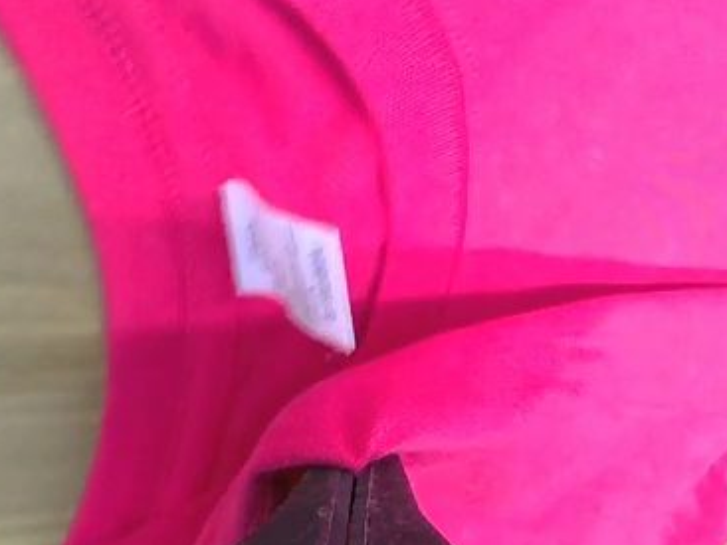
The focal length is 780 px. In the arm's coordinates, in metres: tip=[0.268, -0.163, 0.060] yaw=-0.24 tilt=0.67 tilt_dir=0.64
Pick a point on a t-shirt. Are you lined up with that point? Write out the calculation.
T-shirt: pixel (656, 161)
Where the gripper would land if lowered straight down: (284, 380)
Gap right in the image: about 0.111 m
Gap up in the image: about 0.045 m
Image right, in the arm's axes = (cos(yaw), sin(yaw)) = (cos(-0.24), sin(-0.24)) = (0.971, -0.238)
Image up, in the arm's axes = (-sin(yaw), cos(yaw)) = (0.238, 0.971)
Move = gap right * image right + gap up * image up = 0.111 * (0.971, -0.238) + 0.045 * (0.238, 0.971) = (0.118, 0.017) m
New position = tip + move = (0.268, -0.163) + (0.118, 0.017) = (0.386, -0.146) m
Distance to move = sqrt(0.118^2 + 0.017^2) = 0.119 m
Lined up (within 0.02 m)? 0.119 >= 0.02, so no
